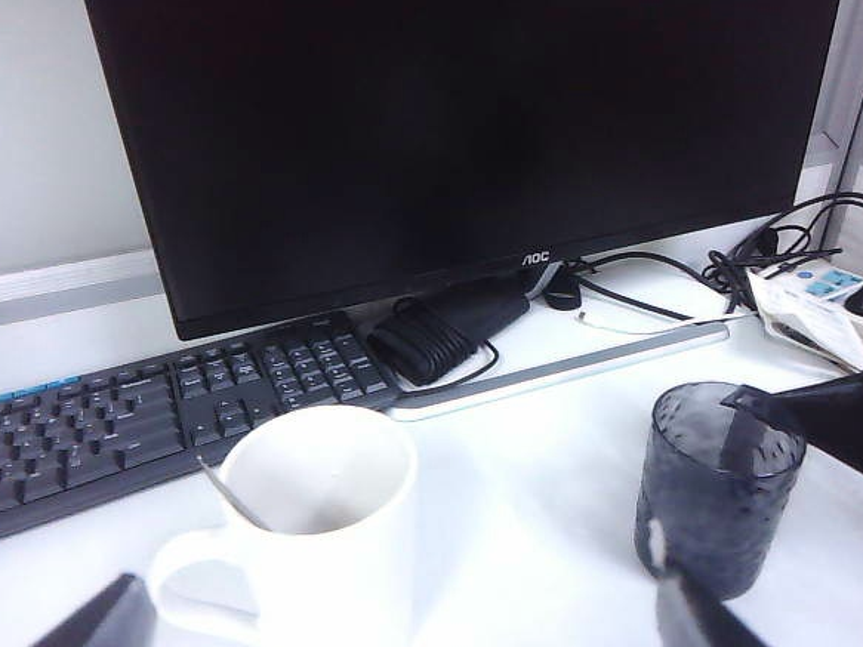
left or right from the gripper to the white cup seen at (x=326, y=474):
left
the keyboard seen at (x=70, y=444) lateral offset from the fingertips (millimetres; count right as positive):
-255
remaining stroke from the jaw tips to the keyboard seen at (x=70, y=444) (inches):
11.3
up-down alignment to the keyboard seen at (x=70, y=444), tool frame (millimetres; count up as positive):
-214
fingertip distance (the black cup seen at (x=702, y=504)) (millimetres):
279
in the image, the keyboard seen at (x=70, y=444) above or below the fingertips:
above
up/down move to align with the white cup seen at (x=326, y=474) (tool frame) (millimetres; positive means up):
-157
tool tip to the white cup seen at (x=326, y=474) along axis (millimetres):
196
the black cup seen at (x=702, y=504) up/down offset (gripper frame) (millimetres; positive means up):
-165
